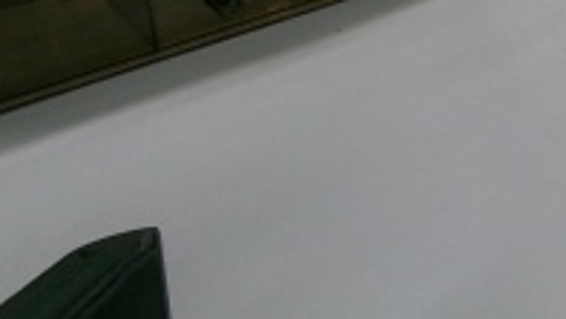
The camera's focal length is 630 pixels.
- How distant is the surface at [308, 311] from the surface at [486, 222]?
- 60 mm
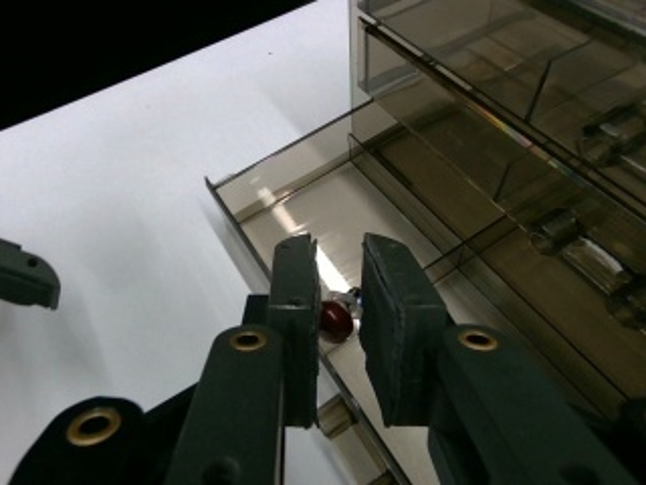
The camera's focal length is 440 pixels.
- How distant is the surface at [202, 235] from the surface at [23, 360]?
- 88 mm
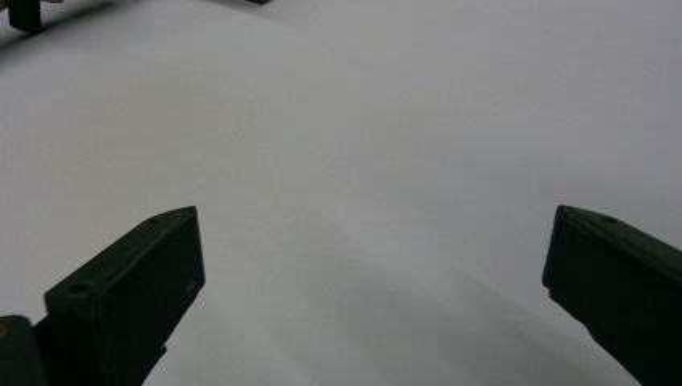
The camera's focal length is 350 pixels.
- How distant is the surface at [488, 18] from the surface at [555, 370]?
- 218 mm
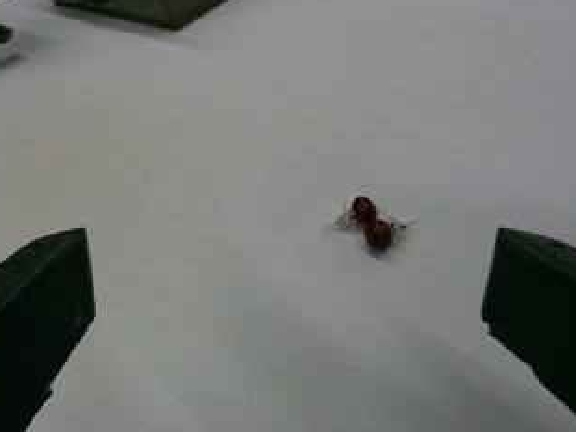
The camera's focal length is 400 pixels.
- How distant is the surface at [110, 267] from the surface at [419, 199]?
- 129 mm
